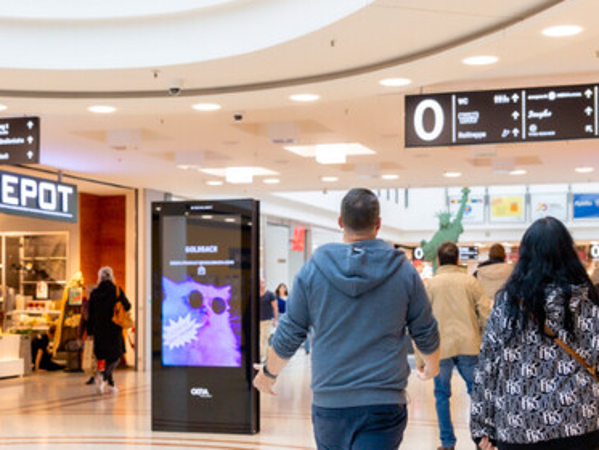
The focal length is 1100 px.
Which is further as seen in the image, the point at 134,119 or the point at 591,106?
the point at 134,119

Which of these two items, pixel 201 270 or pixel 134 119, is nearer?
pixel 201 270

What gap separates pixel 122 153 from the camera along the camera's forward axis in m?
14.8

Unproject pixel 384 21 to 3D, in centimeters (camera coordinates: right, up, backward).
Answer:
(57, 139, -769)

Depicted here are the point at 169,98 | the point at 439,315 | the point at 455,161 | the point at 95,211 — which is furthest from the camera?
the point at 95,211

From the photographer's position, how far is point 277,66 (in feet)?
30.2

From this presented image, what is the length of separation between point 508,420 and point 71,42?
237 inches

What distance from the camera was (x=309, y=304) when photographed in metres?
4.45

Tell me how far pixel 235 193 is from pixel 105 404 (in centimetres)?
916

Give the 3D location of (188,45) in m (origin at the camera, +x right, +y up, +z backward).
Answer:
(-0.90, 1.45, -8.89)

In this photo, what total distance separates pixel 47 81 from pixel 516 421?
6.38 m

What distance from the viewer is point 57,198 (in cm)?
1418

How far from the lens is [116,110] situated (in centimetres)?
1059

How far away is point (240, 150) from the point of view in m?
14.9

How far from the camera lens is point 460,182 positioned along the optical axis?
1916cm

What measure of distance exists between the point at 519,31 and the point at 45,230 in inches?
457

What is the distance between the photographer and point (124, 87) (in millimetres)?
9886

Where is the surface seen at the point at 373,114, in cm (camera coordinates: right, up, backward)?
(78, 119, -1212)

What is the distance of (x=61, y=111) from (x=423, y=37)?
13.3ft

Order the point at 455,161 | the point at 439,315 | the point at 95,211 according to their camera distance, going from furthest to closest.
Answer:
the point at 95,211, the point at 455,161, the point at 439,315

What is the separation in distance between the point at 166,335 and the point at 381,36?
3382mm

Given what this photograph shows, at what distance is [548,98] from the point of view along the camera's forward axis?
29.4 ft

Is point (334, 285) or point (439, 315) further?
point (439, 315)
